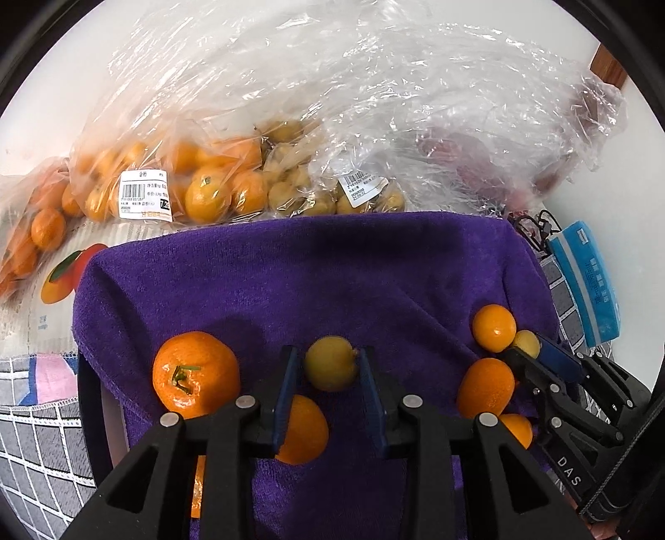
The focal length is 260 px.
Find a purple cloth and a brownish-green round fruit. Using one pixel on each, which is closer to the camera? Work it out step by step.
Purple cloth: pixel (400, 283), depth ≈ 16.3 cm
Brownish-green round fruit: pixel (331, 370), depth ≈ 11.3 cm
Compare the depths: 11.3 < 16.3
Answer: brownish-green round fruit
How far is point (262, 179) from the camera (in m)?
0.165
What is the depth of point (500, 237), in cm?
18.1
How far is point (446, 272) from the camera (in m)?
0.168
